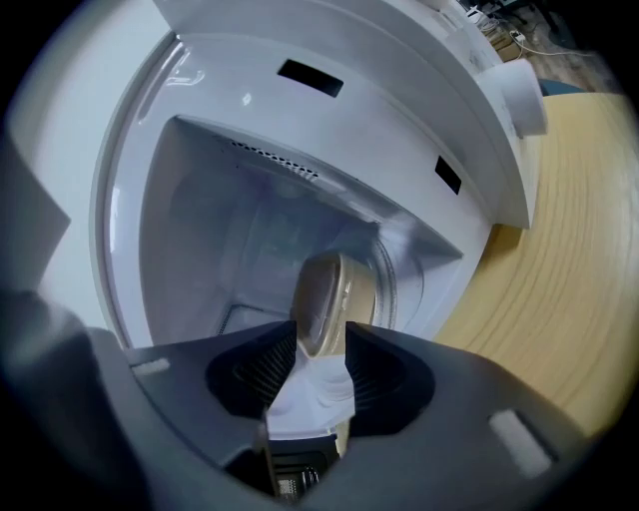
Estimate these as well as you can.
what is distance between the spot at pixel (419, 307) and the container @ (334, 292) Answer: around 73 mm
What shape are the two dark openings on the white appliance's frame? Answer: They look like four-sided slots, roughly rectangular.
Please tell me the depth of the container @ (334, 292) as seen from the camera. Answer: around 129 mm
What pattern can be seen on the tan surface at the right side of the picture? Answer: It has a wood-grain pattern of fine, lengthwise lines.
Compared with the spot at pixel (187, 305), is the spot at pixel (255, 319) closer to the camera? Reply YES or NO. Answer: NO
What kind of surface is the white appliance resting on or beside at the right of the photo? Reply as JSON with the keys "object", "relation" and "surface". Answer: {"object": "white appliance", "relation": "next to", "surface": "light wood-look tabletop"}
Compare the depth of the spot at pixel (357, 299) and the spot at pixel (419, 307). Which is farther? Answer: the spot at pixel (357, 299)
